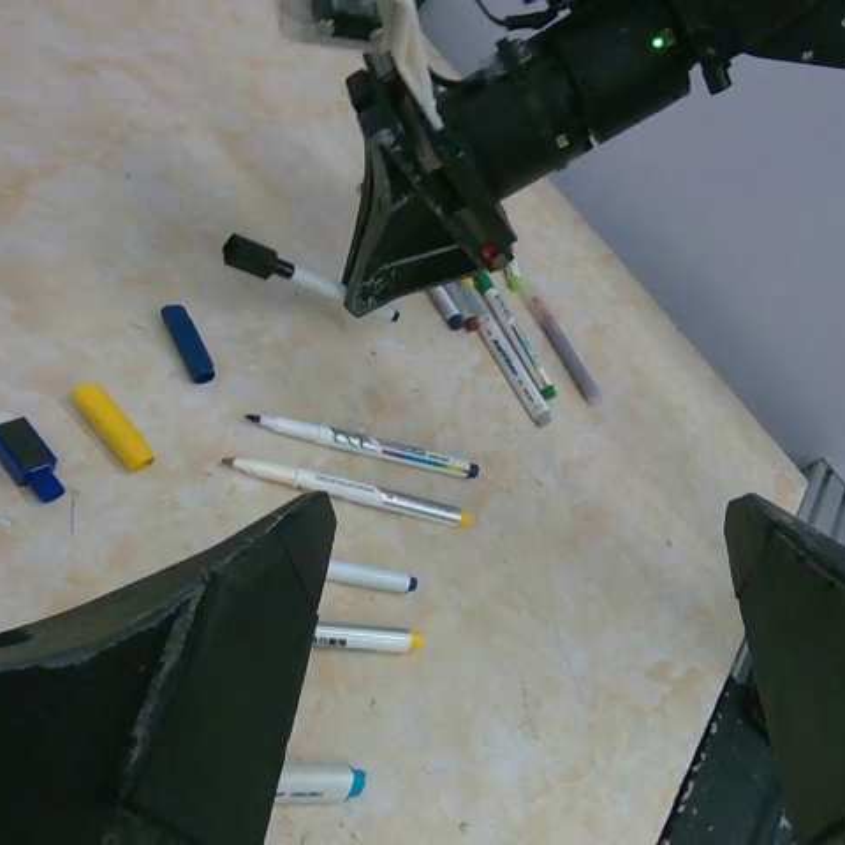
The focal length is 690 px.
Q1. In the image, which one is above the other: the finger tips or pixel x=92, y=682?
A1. the finger tips

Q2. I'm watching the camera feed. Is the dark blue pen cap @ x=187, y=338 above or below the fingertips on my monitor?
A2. above

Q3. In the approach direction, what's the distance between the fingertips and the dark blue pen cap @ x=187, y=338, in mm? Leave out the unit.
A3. 163

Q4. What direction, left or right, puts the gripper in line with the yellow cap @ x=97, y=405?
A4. left

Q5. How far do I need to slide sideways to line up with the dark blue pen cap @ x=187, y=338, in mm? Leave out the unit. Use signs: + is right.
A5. -168

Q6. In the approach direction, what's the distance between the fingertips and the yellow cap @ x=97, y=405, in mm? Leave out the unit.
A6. 107

